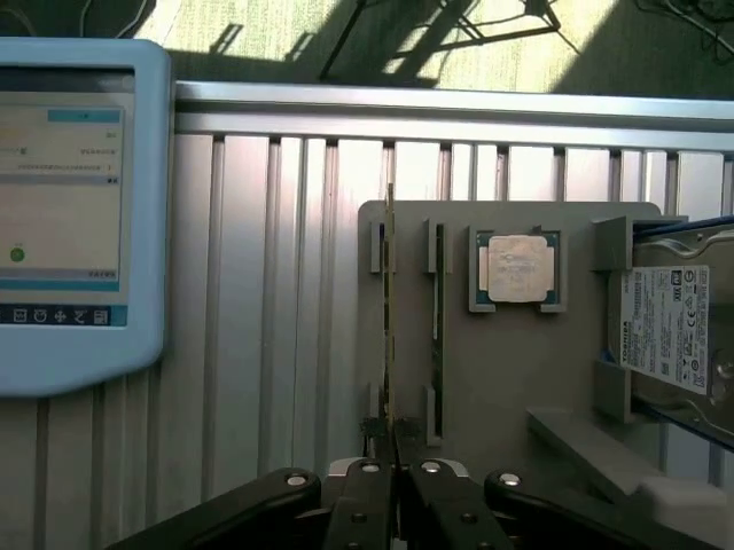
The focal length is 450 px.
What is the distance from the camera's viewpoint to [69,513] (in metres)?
0.318

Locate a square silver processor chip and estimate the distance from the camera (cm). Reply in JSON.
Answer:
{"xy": [515, 269], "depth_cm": 29.4}

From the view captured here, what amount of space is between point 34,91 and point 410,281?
0.272 m

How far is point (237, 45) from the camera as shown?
1.148 meters

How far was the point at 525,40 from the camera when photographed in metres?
1.141

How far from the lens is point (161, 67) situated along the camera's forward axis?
283 millimetres

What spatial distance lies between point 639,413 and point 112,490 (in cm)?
35.5

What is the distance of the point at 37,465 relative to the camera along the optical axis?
31.8 centimetres

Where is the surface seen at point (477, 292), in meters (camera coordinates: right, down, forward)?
(0.073, 0.008, 0.297)

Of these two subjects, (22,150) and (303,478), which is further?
(22,150)

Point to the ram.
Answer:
(389,331)

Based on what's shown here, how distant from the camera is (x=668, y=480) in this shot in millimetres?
181

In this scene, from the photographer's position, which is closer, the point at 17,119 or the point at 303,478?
the point at 303,478

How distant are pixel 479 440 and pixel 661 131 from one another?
0.252 metres

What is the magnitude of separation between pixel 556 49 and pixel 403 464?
4.265ft

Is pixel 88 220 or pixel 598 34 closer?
pixel 88 220

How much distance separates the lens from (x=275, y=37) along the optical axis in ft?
3.764

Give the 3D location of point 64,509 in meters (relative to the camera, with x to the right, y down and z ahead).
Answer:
(-0.214, 0.163, 0.318)

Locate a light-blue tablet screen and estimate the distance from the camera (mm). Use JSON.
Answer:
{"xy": [70, 218], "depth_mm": 285}

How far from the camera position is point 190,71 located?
1147mm

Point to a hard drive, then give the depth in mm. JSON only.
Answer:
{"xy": [676, 320], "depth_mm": 232}
